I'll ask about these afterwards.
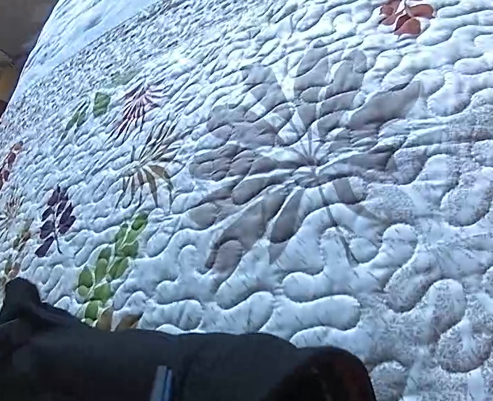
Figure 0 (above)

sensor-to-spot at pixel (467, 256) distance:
0.160m
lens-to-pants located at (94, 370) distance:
0.188m
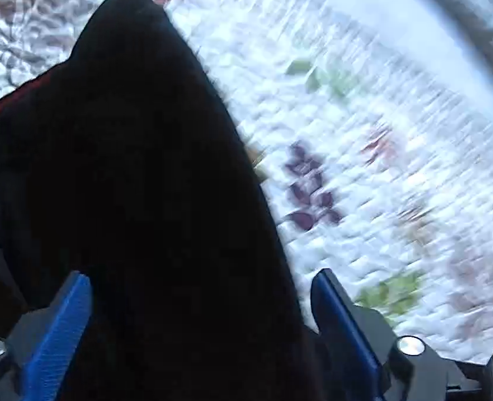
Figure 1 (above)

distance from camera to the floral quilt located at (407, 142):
0.460m
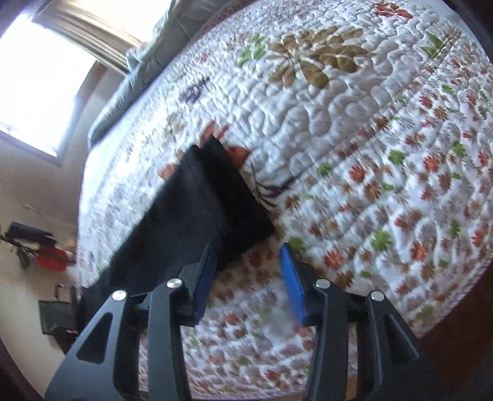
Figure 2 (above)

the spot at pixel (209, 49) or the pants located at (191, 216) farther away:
The spot at pixel (209, 49)
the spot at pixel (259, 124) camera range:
0.170m
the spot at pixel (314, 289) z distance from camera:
0.072m
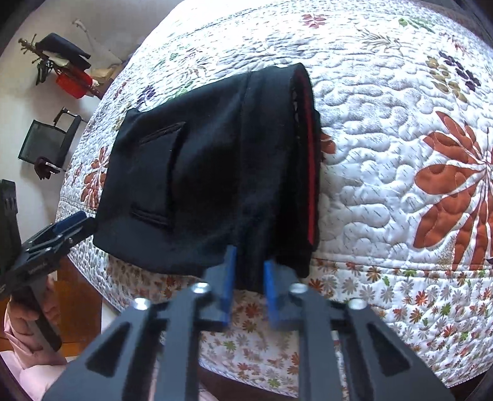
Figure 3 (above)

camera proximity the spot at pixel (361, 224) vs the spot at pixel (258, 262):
The spot at pixel (258, 262)
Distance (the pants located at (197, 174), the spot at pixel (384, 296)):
0.175m
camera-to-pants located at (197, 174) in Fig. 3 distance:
0.142m
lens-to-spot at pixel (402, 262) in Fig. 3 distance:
0.112m
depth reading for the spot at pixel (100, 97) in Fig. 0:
0.477m
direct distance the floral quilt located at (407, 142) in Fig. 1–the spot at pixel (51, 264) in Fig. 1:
0.446m
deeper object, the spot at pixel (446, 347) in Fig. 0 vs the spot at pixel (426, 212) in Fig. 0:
The spot at pixel (426, 212) in Fig. 0
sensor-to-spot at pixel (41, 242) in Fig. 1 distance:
0.202m
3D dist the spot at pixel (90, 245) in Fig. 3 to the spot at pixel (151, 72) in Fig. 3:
0.449m
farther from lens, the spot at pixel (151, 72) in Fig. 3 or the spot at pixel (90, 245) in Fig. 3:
The spot at pixel (151, 72) in Fig. 3
